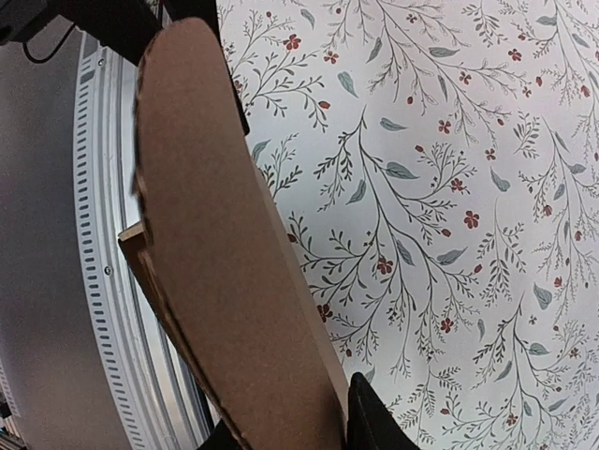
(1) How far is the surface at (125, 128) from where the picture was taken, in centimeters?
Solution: Approximately 32.9 cm
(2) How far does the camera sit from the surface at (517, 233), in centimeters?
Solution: Approximately 26.8 cm
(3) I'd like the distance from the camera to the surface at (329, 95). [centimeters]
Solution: Approximately 29.6 cm
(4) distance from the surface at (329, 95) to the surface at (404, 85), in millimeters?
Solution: Approximately 76 mm
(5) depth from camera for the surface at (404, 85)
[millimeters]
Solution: Approximately 285 mm
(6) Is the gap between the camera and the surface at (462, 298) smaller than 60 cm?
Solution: Yep
